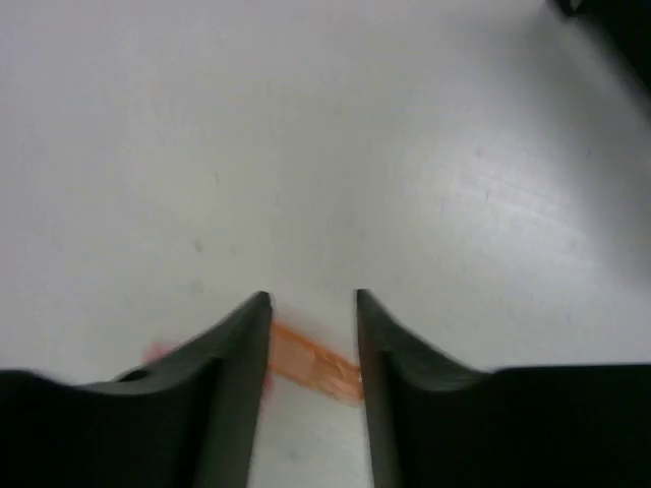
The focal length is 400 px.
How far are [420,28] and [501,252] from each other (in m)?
0.141

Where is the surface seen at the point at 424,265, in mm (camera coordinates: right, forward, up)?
(56, 232, -11)

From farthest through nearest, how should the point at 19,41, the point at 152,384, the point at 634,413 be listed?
the point at 19,41, the point at 152,384, the point at 634,413

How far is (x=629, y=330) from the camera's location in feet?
0.702

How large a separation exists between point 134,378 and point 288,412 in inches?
7.30

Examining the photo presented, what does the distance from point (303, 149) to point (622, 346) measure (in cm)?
20.9

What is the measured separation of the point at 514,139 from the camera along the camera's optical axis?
228 millimetres

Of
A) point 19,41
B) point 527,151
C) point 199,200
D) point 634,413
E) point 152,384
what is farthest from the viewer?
point 19,41

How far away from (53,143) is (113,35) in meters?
0.085

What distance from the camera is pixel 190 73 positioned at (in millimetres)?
259

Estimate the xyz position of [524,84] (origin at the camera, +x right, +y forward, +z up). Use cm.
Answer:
(11.3, 22.9, 9.3)

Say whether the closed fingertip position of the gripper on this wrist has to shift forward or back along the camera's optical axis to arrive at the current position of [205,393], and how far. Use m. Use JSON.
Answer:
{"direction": "back", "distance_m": 0.080}

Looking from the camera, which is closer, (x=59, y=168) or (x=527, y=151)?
(x=527, y=151)

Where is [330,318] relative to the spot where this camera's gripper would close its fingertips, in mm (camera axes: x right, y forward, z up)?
(7, 90, -23)

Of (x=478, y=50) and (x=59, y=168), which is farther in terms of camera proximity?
(x=59, y=168)

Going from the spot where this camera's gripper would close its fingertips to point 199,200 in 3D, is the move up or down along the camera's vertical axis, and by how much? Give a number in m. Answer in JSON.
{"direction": "up", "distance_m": 0.048}

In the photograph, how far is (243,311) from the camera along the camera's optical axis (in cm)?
11.9

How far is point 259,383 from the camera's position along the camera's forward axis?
0.121 meters

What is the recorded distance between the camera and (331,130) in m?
0.244

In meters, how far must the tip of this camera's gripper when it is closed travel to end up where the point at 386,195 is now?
0.109

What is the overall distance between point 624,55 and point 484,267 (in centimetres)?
13.5

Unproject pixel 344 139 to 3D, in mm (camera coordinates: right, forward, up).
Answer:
(10, 243, 65)

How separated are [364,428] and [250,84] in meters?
0.220

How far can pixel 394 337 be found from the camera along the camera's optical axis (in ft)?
0.316

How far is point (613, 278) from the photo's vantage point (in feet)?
0.710

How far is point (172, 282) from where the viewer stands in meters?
0.255
